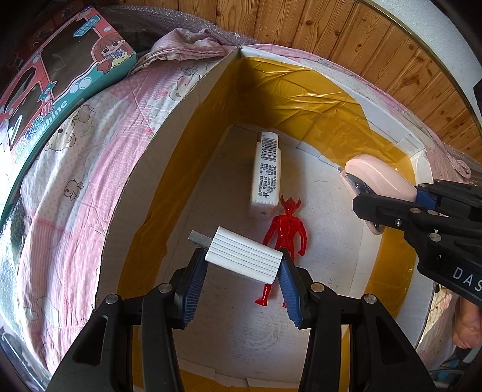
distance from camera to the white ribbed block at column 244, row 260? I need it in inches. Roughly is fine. 4
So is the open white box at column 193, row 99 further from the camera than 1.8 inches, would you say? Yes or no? yes
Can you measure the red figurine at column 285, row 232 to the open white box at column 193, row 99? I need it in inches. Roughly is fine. 6
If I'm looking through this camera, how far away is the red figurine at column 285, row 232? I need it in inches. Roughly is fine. 7
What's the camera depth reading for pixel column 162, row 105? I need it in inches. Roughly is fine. 9
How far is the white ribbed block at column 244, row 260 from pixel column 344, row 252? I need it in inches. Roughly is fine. 7
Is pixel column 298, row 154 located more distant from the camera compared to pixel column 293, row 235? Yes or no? yes
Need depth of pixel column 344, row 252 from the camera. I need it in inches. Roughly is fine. 8
